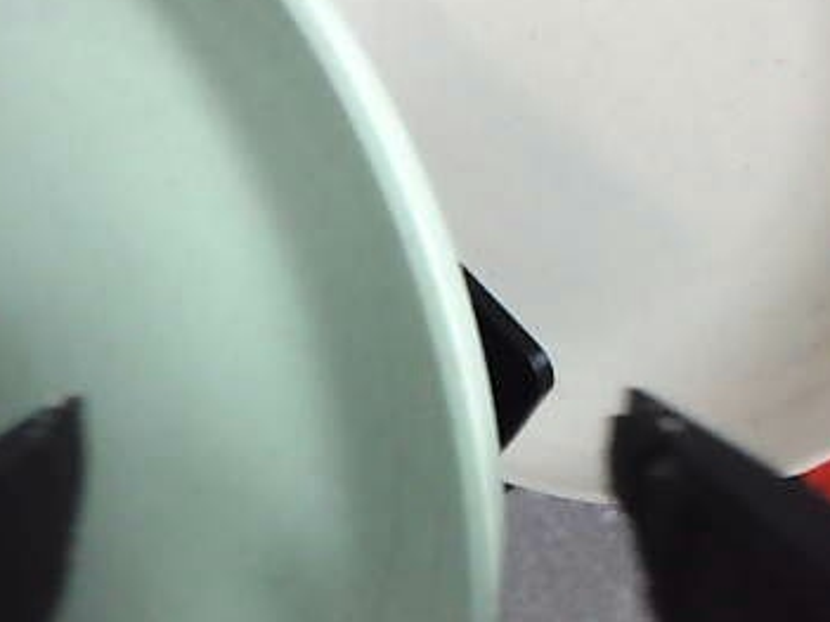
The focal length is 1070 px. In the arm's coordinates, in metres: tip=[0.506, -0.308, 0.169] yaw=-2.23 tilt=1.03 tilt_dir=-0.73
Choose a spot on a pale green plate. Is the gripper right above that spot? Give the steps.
Pale green plate: pixel (27, 138)
Spot straight below the gripper: (335, 490)
Gap right in the picture ≈ -0.053 m
Gap up in the picture ≈ 0.064 m
Picture right, in the arm's axes = (cos(yaw), sin(yaw)) = (cos(-2.23), sin(-2.23)) = (-0.612, -0.790)
Picture up, in the arm's axes = (-sin(yaw), cos(yaw)) = (0.790, -0.612)
Move = gap right × picture right + gap up × picture up = -0.053 × (-0.612, -0.790) + 0.064 × (0.790, -0.612) = (0.083, 0.003) m
Goal = tip + move = (0.506, -0.308) + (0.083, 0.003) = (0.589, -0.305) m
Distance to move = √(0.083² + 0.003²) = 0.083 m
Lined up (within 0.02 m)? 0.083 ≥ 0.02, so no
